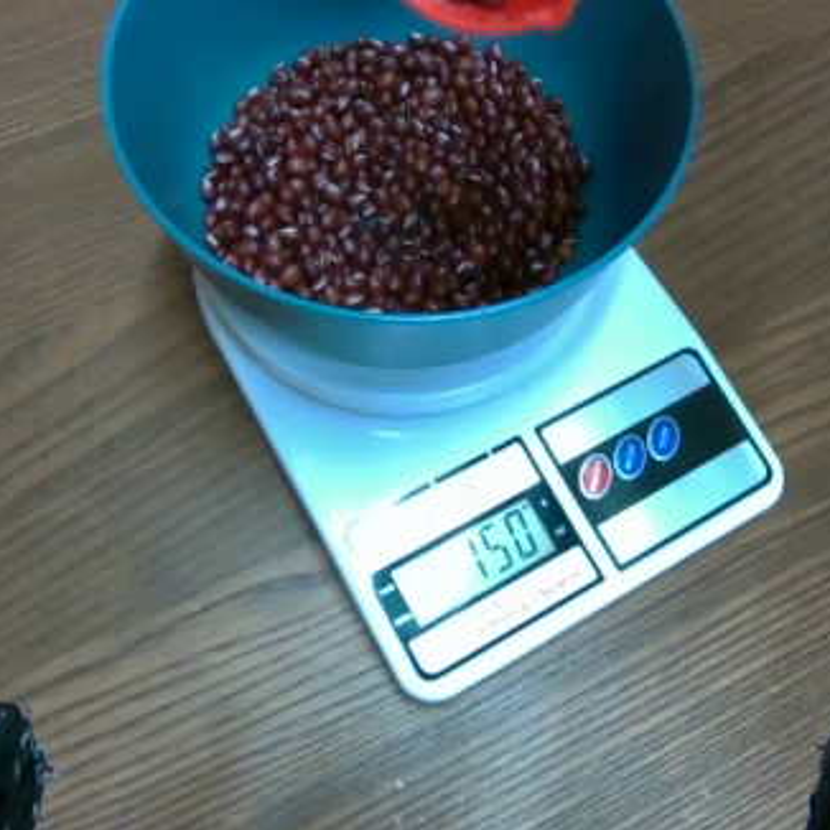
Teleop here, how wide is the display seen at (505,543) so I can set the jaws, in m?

0.020 metres.

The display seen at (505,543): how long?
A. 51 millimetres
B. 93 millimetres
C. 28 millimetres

A

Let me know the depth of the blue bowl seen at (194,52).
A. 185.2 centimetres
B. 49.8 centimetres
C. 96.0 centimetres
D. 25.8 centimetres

D

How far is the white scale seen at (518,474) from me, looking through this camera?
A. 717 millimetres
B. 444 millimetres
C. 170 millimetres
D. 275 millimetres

D

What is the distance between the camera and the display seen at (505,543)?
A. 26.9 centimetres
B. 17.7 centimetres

A

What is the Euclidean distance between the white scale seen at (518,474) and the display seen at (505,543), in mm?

23 millimetres.

